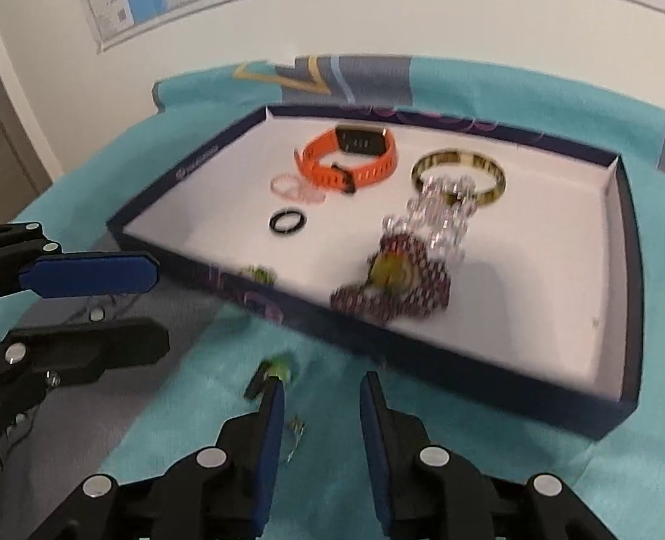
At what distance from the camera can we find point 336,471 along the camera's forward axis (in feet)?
0.406

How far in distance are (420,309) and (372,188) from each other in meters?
0.107

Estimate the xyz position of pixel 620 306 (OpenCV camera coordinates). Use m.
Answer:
(0.131, 0.014, 0.134)

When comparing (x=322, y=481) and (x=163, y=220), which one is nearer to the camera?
(x=322, y=481)

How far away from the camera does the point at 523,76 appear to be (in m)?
0.281

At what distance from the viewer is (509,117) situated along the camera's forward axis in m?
0.303

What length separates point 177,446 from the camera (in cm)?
13.9

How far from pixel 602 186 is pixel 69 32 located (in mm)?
974

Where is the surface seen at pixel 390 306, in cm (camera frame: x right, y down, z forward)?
(2.6, 1.6, 17.0)

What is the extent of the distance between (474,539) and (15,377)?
0.118 metres

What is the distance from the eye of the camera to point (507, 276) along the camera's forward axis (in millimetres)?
174

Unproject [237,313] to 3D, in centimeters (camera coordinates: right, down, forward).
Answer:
(-4.8, 2.2, 18.7)

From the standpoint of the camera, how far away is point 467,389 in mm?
129

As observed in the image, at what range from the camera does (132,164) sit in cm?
37.3

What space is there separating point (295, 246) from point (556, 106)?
0.265 m

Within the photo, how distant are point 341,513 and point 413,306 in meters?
0.093

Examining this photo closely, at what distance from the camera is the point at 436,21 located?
298mm

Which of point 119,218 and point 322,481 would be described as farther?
point 119,218

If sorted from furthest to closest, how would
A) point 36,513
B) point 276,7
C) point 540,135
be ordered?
point 276,7 > point 540,135 > point 36,513

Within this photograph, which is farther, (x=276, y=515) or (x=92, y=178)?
(x=92, y=178)

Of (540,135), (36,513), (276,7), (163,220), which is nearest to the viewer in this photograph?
(36,513)

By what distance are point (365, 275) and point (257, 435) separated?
0.115 metres

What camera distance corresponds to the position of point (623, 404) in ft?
0.288
